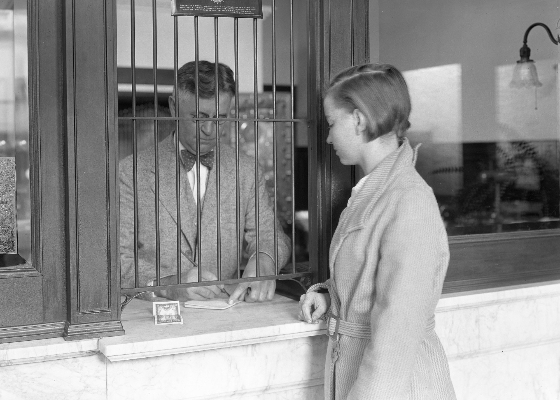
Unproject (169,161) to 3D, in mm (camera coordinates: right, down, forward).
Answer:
(-433, -149, 2242)

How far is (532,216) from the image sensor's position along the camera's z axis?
251 centimetres

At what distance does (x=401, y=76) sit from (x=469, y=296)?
0.97 meters

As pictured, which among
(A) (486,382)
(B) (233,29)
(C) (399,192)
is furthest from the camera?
(B) (233,29)

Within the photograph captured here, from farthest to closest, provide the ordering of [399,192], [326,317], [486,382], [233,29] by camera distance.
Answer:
[233,29], [486,382], [326,317], [399,192]

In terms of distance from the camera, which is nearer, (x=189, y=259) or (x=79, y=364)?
(x=79, y=364)

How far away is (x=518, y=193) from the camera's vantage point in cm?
251

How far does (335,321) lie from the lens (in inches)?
60.9

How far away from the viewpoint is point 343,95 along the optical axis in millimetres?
1481

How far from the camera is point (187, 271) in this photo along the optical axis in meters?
1.93

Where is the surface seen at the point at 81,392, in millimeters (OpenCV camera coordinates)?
(-529, 514, 1523)

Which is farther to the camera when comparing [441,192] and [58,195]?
[441,192]

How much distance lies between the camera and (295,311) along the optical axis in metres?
1.88

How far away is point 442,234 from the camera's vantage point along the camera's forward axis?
136cm

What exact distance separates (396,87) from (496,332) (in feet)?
3.88

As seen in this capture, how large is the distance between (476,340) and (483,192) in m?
0.66

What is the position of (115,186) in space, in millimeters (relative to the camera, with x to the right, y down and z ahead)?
(-449, -36, 1562)

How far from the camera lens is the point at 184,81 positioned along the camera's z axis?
212cm

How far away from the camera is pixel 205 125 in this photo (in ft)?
6.98

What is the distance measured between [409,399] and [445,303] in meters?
0.70

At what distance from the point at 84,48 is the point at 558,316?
2.03 m

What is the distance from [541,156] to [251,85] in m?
2.28

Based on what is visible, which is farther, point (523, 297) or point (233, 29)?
point (233, 29)
